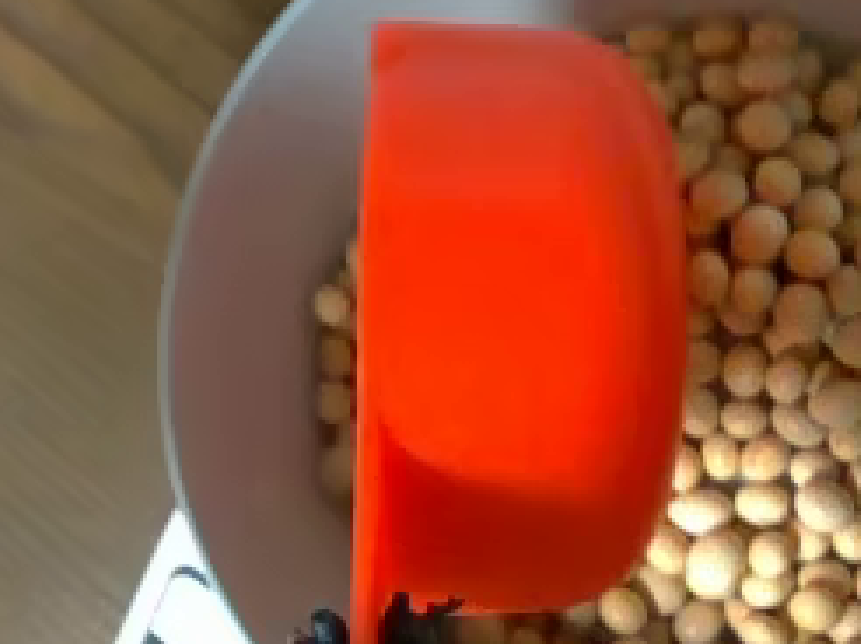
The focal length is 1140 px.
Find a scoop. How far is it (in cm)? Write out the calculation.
Pixel: (526, 215)
Endpoints: (515, 610), (527, 29)
Size in pixels = √((527 - 515)² + (610 - 29)²) = 581 px
Real size ≈ 5.3 cm
Distance from the camera = focal length × real size / size in pixels = 1140 × 5.3 / 581 = 10.4 cm
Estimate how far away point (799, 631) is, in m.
0.147
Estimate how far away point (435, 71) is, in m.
0.102
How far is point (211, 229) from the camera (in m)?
0.155
